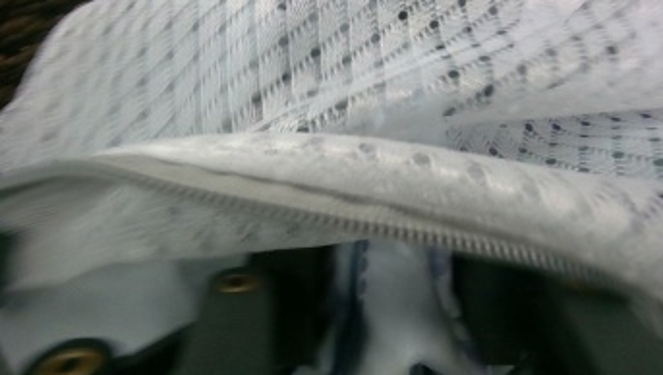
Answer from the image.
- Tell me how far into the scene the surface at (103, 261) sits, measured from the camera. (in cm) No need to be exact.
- About 8 cm
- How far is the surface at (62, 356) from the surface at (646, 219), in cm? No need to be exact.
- About 9 cm
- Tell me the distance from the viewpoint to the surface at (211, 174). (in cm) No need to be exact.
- About 6 cm
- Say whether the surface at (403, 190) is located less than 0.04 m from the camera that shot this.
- No
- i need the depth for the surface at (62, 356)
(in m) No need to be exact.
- About 0.06 m
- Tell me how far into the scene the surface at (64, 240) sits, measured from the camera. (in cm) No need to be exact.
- About 7 cm
